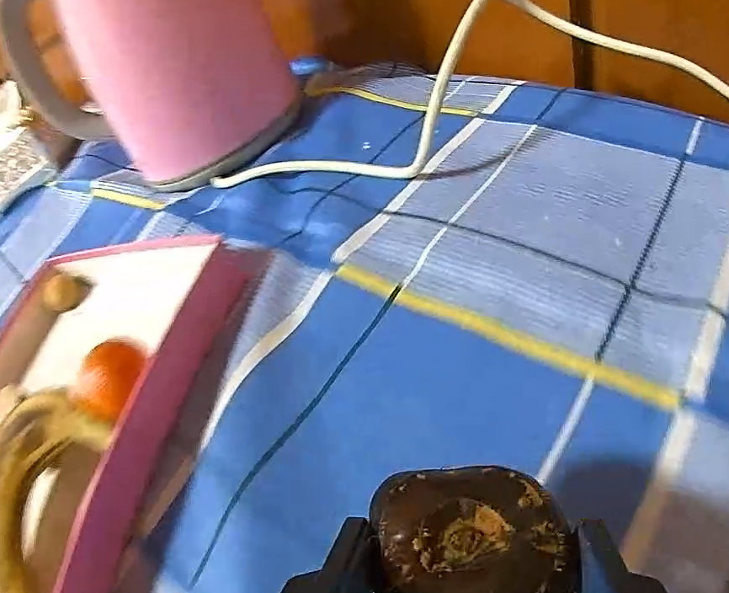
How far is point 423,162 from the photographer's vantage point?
274 mm

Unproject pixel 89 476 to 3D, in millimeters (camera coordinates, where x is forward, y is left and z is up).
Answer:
(223, 142, -80)

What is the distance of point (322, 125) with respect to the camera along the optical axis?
369 mm

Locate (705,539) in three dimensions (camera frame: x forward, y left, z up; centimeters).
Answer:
(12.8, -11.0, -7.7)

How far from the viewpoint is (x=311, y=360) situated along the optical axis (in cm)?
22.5

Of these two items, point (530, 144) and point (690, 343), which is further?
point (530, 144)

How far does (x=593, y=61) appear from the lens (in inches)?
13.10

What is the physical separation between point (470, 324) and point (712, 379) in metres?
0.10

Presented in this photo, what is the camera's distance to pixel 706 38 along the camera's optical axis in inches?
10.02

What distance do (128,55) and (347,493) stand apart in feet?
1.02

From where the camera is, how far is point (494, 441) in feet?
0.58

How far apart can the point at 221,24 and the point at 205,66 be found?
0.03m

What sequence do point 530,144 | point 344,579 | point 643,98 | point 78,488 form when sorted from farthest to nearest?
point 643,98 > point 530,144 > point 78,488 > point 344,579

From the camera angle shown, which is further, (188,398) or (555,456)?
(188,398)

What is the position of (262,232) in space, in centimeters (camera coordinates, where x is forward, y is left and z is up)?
(29.8, 6.0, 3.8)

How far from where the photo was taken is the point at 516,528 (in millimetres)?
95

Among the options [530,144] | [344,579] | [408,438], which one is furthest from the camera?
[530,144]

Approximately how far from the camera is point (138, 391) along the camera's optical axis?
0.20 meters

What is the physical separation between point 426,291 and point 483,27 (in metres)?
0.25

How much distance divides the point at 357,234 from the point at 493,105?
0.15 m

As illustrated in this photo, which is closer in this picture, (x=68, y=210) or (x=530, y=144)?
(x=530, y=144)

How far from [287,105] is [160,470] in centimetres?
27.4

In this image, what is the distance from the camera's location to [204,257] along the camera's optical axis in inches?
10.63
